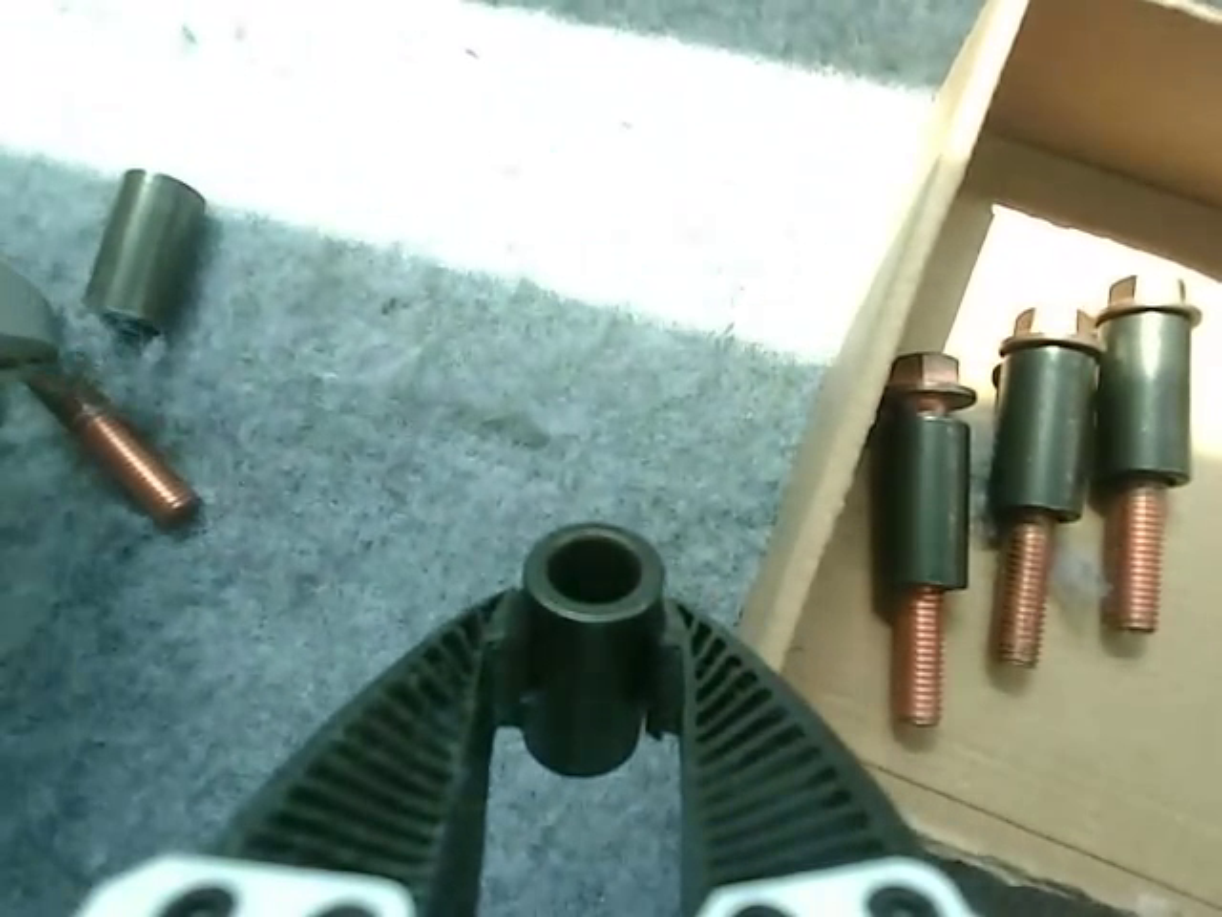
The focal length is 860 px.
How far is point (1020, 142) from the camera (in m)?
0.206
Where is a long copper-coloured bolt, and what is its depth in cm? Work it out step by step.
Pixel: (79, 405)
Opposite edges: (95, 461), (129, 428)
Span in the image = sqrt((129 - 95)**2 + (461 - 428)**2) = 47 px
Real span ~ 1.0 cm
Distance = focal length * real span / span in the image = 860 * 1.0 / 47 = 18.3 cm
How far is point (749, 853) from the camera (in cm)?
8.1
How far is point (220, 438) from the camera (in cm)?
19.4
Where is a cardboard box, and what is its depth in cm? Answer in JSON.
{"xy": [1072, 170], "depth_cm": 20.5}
